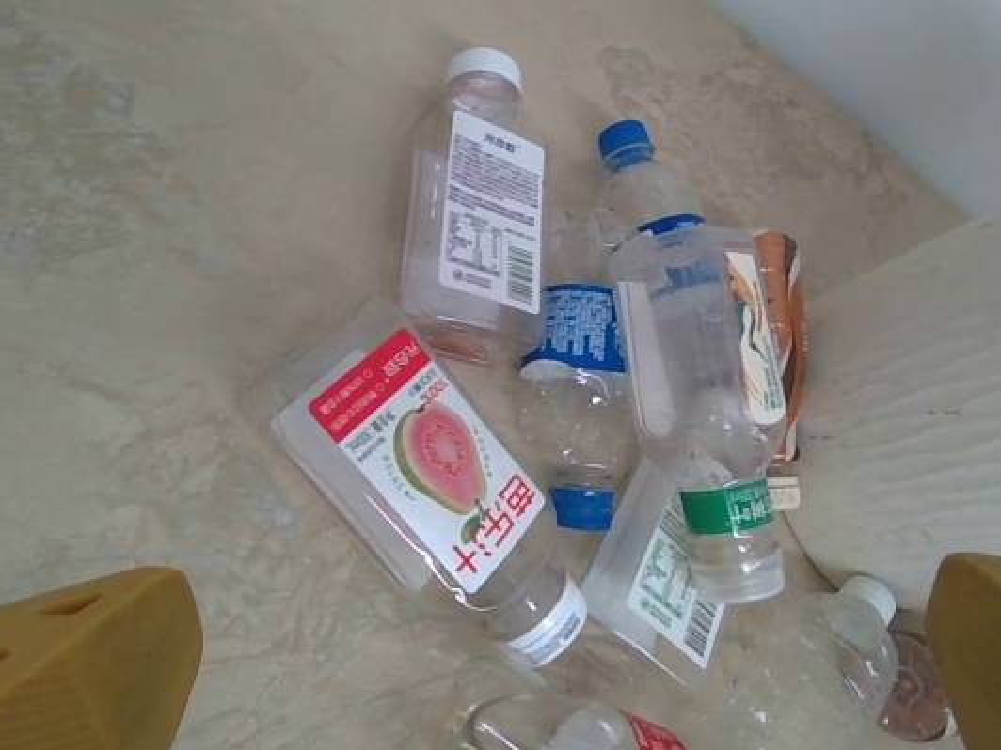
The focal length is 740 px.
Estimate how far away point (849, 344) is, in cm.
42.7
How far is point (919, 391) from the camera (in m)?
0.378
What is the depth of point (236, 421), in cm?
28.2
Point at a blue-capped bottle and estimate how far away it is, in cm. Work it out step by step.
Location: (571, 395)
Edges: (549, 226), (589, 530)
Size in pixels = sqrt((589 - 549)^2 + (530 - 226)^2) = 307 px
Real size ≈ 15.2 cm
Distance from the camera = focal length * real size / size in pixels = 740 * 15.2 / 307 = 36.6 cm
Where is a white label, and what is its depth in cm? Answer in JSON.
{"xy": [492, 232], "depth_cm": 33.5}
